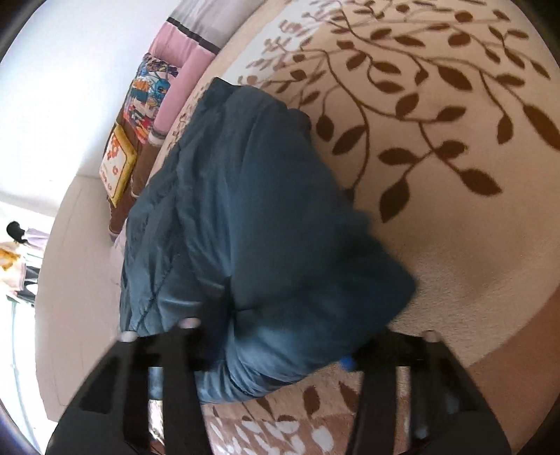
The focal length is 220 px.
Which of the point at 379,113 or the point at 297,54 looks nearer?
the point at 379,113

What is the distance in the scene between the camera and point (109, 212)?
1188 mm

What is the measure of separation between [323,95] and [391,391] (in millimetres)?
204

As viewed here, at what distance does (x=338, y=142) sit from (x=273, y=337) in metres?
0.132

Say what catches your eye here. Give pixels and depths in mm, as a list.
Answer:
- carpet [437,122]: 91 mm

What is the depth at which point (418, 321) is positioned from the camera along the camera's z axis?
0.283 ft

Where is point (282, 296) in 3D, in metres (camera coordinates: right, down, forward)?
(0.002, 0.031, 0.098)

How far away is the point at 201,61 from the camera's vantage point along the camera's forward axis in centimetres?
56.0

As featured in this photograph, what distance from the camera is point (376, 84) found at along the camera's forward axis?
12.4 centimetres

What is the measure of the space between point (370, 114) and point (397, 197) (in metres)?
0.066

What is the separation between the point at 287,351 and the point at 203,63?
0.845m

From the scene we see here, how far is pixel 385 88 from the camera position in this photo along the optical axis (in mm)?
118

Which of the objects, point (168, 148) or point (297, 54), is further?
point (168, 148)

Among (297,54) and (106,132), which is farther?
(106,132)

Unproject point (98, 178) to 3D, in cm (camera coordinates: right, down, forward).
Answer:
(-143.4, -41.0, 126.1)

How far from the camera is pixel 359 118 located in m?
0.133

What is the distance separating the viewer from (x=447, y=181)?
0.087 m

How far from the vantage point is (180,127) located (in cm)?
54.6
